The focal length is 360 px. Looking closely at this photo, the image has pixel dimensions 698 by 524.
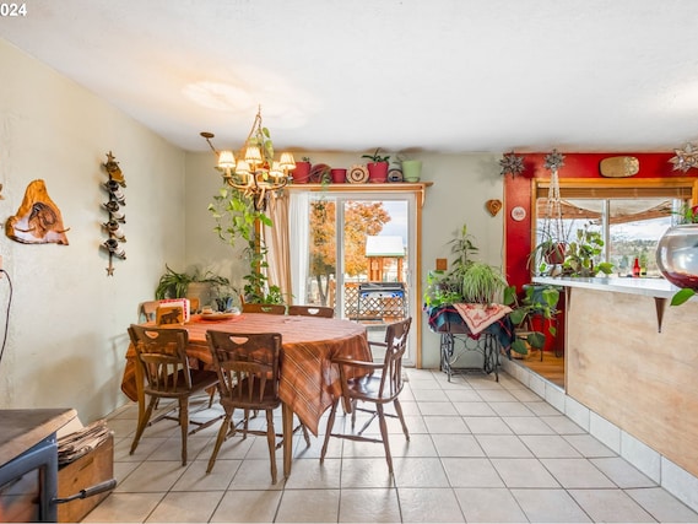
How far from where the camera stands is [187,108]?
2.89 meters

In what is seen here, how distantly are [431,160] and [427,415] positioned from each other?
8.69 ft

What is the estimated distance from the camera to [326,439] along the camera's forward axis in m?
2.15

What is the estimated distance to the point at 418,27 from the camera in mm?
1856

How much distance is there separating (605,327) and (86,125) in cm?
382

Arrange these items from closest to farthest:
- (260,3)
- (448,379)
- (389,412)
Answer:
(260,3) → (389,412) → (448,379)

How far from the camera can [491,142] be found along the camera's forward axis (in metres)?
3.63

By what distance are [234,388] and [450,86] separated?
2.39 m

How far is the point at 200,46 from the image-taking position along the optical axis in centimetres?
205

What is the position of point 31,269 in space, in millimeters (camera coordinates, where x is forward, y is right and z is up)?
(2223, -1877, -43)

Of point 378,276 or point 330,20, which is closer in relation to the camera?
point 330,20

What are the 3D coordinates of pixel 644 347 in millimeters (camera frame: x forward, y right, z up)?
(1973, 1668, -484)

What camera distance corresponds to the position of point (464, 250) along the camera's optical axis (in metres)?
3.98

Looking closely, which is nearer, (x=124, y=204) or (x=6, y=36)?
(x=6, y=36)

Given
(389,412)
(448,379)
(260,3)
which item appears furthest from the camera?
(448,379)

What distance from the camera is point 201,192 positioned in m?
4.08

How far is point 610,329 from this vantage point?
88.4 inches

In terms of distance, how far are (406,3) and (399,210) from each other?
2502 mm

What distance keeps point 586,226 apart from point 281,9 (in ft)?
12.8

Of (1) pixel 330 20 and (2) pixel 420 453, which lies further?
(2) pixel 420 453

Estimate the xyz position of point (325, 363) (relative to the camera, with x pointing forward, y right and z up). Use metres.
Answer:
(2.08, -0.13, -0.58)

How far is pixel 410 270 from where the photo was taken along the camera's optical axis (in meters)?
4.06

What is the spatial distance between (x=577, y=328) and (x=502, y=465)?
1150 mm
